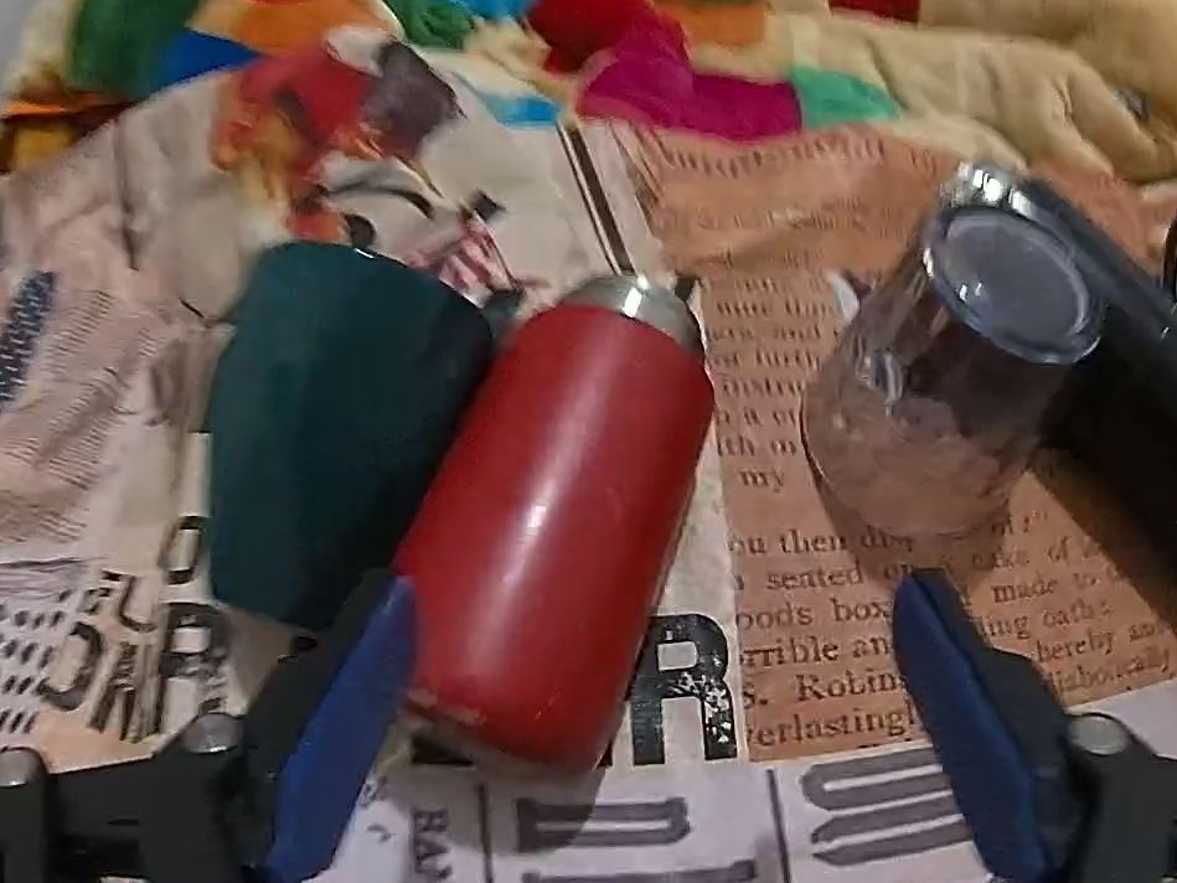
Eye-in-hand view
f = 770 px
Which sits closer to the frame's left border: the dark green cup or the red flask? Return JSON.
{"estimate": "the dark green cup"}
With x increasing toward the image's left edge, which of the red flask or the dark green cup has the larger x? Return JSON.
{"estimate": "the dark green cup"}
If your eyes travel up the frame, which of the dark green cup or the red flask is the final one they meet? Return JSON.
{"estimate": "the dark green cup"}
